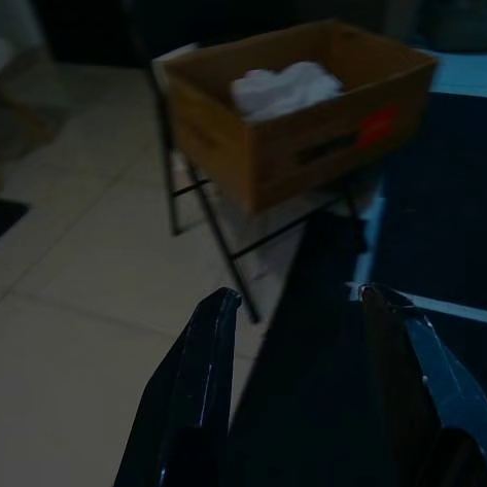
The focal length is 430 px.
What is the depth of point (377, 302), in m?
0.098
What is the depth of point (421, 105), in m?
0.854
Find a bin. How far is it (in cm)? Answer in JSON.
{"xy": [266, 162], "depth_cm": 69.0}
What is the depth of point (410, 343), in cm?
7.7
